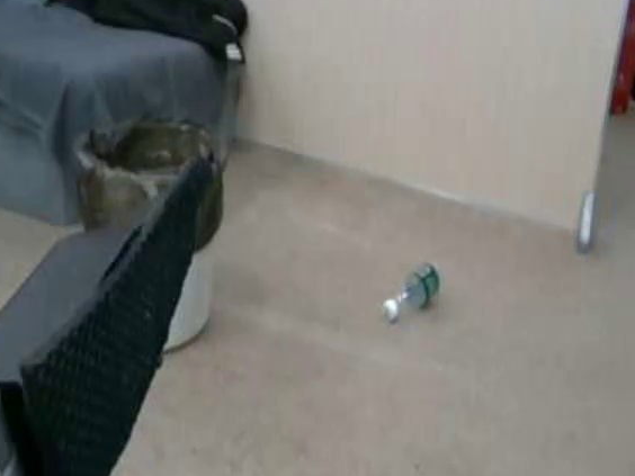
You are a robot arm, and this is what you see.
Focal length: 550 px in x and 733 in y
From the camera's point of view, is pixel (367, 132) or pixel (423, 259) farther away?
Pixel (367, 132)
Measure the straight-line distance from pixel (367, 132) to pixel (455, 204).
About 1.1 feet
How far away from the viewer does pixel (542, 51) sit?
About 5.1 feet
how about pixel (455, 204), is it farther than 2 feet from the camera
Yes
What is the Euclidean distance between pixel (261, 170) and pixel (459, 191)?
About 2.1 feet
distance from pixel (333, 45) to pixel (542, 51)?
About 2.2 feet
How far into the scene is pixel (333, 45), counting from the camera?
About 5.9 feet
